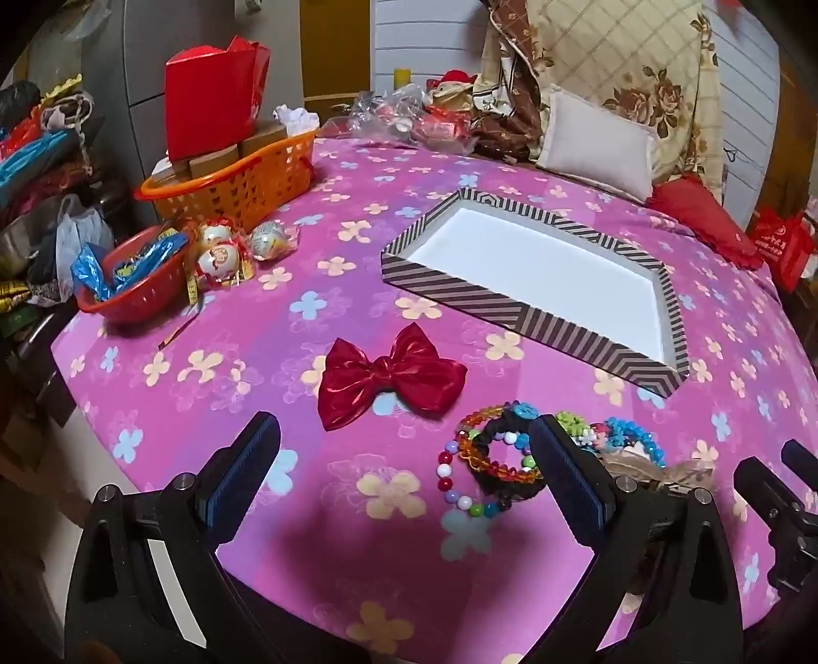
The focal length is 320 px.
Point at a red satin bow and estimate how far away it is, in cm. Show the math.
Position in the image: (427, 381)
Edges: (321, 383), (462, 365)
Size in pixels = sqrt((462 - 321)**2 + (383 - 365)**2) = 142 px
Actual size ~ 10.5 cm
Distance from the camera = focal length * actual size / size in pixels = 320 * 10.5 / 142 = 23.7 cm
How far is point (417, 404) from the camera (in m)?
0.211
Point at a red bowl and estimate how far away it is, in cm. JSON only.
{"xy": [149, 296], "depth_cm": 25.8}
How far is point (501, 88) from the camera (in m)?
0.769
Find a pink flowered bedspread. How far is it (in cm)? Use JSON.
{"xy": [350, 538], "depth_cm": 16.3}
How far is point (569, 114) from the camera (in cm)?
75.0
